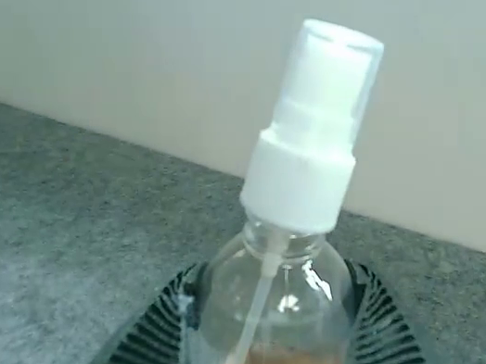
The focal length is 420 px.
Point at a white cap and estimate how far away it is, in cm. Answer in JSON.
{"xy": [297, 179], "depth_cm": 8.9}
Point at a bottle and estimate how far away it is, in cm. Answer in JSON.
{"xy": [268, 343], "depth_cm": 10.2}
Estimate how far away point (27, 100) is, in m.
0.469
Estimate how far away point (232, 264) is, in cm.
10.7
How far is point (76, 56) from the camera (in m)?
0.405
